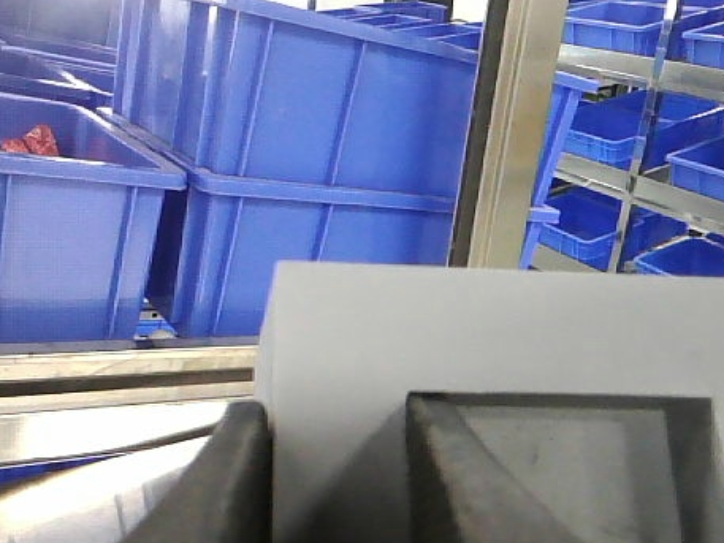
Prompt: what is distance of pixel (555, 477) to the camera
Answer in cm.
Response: About 12.7 centimeters

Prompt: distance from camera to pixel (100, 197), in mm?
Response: About 657 millimeters

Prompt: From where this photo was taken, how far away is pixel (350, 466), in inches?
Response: About 4.6 inches

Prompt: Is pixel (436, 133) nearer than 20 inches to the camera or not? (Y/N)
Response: N

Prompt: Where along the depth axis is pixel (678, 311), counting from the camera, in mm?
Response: About 133 millimeters

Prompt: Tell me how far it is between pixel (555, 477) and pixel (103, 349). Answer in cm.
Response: About 58.4 centimeters

